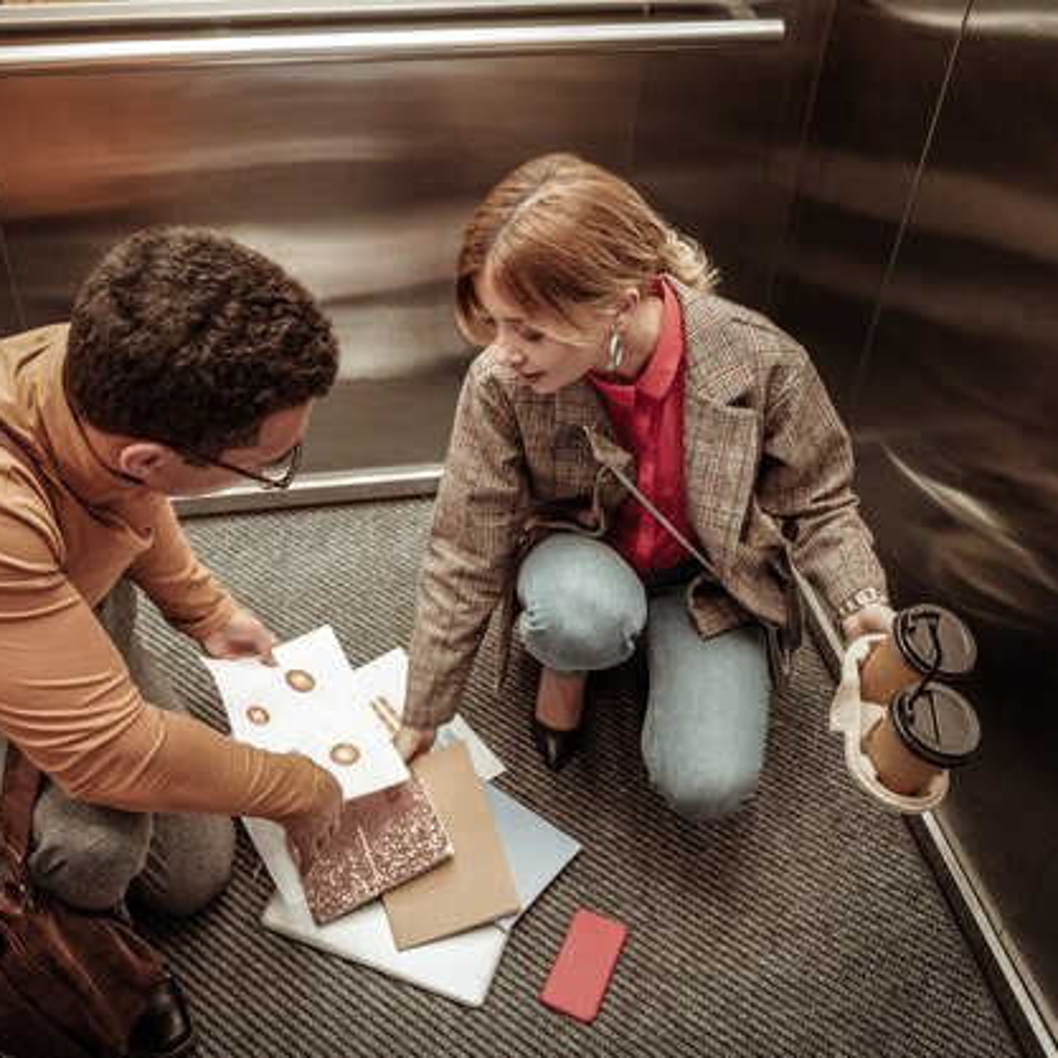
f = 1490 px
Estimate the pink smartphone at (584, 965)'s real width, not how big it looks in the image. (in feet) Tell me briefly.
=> Looks like 0.2 ft.
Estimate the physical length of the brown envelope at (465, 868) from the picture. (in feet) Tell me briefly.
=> Probably 0.8 ft.
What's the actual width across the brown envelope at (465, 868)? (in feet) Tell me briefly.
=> Roughly 0.5 ft.
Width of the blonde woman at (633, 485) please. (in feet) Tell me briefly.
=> Around 1.6 ft across.
